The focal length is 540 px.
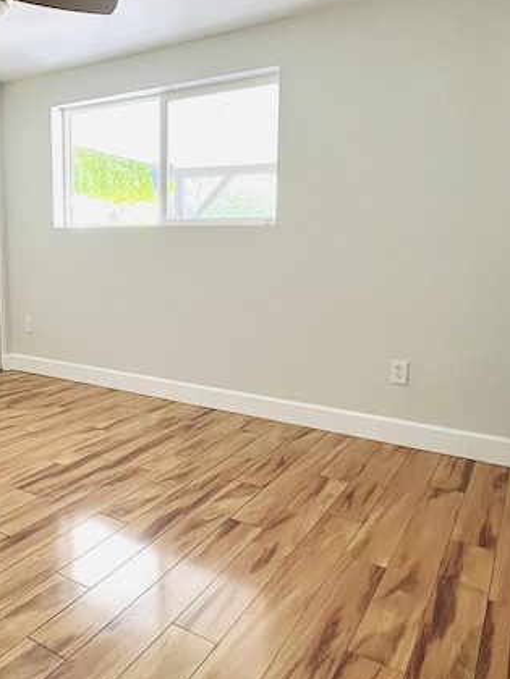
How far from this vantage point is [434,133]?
8.91ft

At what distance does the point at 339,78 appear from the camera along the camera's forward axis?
2851 mm

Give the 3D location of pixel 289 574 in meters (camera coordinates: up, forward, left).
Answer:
(-0.75, 1.80, -0.09)

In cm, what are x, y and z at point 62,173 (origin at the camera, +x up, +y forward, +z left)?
(127, 382, 148)

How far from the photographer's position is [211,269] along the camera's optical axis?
10.9ft

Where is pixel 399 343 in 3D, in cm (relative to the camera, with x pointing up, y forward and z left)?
(-1, 294, -70)

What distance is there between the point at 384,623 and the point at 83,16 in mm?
2975

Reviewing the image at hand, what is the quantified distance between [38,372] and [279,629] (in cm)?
322

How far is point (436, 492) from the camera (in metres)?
2.47

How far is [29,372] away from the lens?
4.16m

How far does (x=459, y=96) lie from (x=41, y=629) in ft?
9.03

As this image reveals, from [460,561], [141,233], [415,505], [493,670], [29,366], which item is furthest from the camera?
[29,366]

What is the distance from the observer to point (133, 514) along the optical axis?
2081 millimetres

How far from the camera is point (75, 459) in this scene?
2555mm

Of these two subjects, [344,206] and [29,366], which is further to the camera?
[29,366]

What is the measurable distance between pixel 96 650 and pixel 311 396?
6.50 feet

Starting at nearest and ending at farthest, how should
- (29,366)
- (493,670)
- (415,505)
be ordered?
(493,670)
(415,505)
(29,366)

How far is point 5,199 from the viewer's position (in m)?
3.98

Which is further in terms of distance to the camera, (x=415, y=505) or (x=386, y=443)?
(x=386, y=443)

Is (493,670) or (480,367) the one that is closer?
(493,670)

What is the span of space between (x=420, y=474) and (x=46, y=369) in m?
2.84

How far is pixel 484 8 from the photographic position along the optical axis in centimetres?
257

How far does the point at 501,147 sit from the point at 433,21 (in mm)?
690
